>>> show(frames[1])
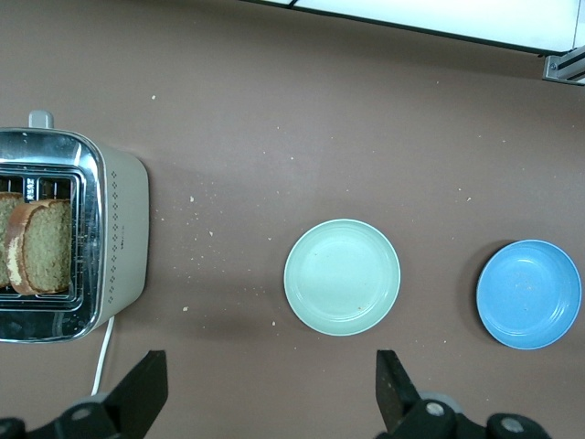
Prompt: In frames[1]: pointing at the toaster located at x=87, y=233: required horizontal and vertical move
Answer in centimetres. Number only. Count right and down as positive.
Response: (-23.0, -2.9)

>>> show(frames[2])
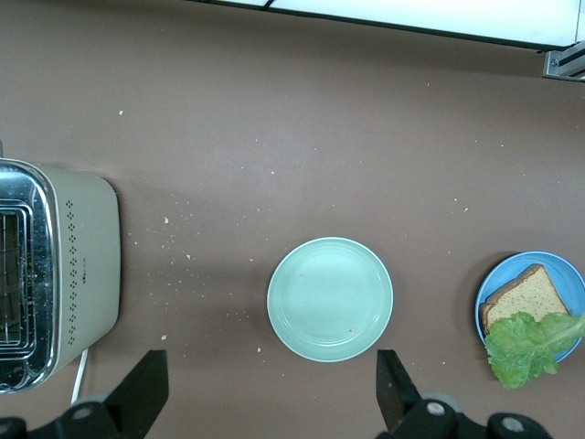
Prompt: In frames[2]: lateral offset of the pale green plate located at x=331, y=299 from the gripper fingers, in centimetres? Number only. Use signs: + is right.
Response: +6.7

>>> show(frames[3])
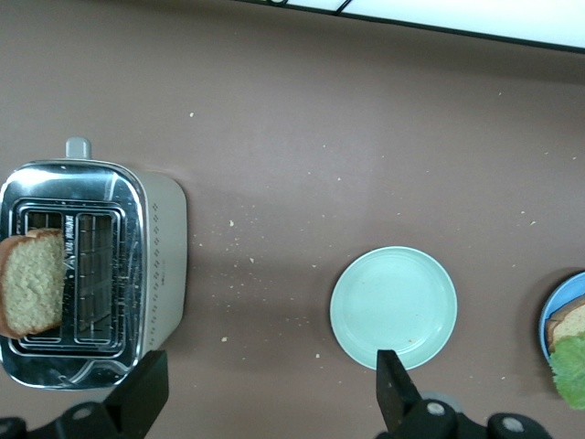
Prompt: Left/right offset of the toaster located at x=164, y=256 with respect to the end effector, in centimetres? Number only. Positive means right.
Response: -15.0

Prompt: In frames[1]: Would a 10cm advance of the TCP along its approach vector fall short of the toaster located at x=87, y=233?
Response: Yes

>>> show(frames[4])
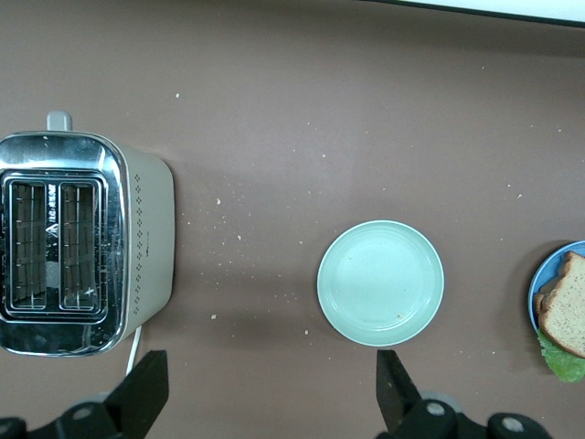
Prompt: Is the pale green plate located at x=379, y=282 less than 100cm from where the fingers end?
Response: Yes

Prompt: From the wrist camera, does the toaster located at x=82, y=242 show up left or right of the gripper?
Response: left

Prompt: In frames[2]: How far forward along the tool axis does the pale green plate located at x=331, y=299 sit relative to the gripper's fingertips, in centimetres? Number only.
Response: 39.8

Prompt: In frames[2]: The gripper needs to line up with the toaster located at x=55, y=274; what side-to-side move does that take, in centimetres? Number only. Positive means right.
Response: -24.4

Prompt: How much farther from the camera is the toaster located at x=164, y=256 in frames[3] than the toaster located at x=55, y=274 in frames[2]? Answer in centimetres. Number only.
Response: 5.9

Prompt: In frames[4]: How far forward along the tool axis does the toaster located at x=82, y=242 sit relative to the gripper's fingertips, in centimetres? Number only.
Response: 24.4

